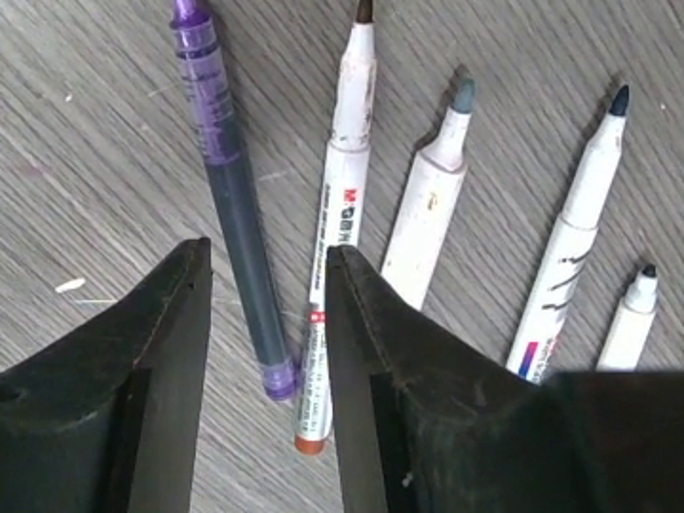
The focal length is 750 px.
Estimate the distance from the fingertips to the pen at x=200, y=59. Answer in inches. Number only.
1.8
